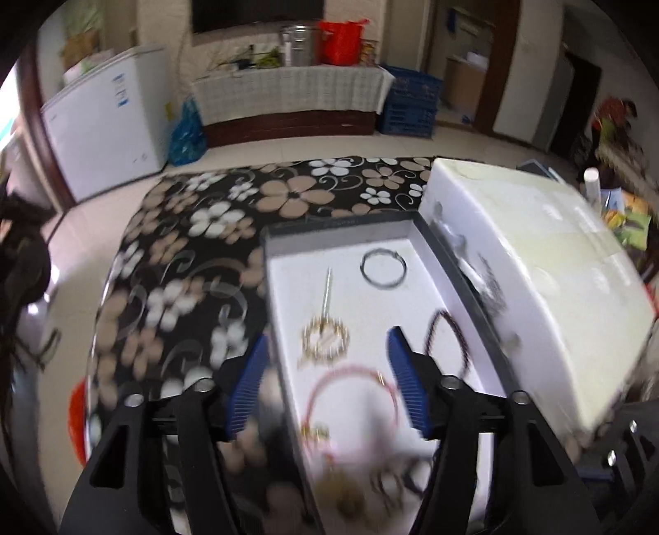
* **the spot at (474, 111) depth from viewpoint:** 2.124 m
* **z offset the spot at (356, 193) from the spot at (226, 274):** 0.098 m
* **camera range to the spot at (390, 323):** 0.222 m
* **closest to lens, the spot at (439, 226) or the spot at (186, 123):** the spot at (439, 226)
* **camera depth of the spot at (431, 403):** 0.067 m
